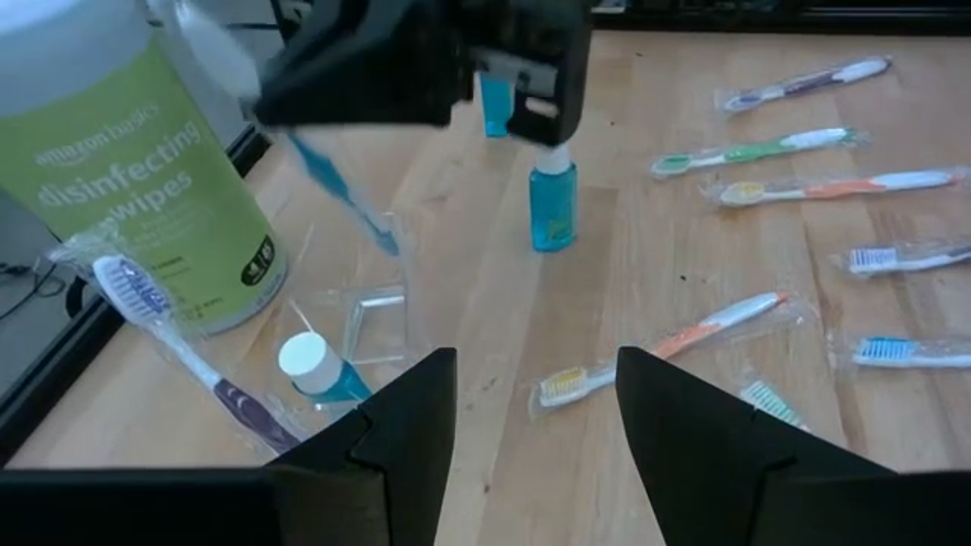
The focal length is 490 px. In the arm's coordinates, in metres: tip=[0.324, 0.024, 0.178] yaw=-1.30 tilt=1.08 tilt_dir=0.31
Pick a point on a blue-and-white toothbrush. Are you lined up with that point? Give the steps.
Blue-and-white toothbrush: pixel (882, 351)
Where the gripper would land, going straight down: below the picture
Offset right in the picture ≈ 0.209 m
Offset up in the picture ≈ 0.101 m
Picture right, in the arm's axes = (cos(yaw), sin(yaw)) = (cos(-1.30), sin(-1.30)) = (0.267, -0.964)
Picture up, in the arm's axes = (-sin(yaw), cos(yaw)) = (0.964, 0.267)
Move = offset right × picture right + offset up × picture up = 0.209 × (0.267, -0.964) + 0.101 × (0.964, 0.267) = (0.153, -0.175) m
Target = tip + move = (0.324, 0.024) + (0.153, -0.175) = (0.477, -0.151) m
Length of the move = √(0.153² + (-0.175)²) = 0.232 m
Lined up (within 0.02 m)? 0.232 ≥ 0.02, so no
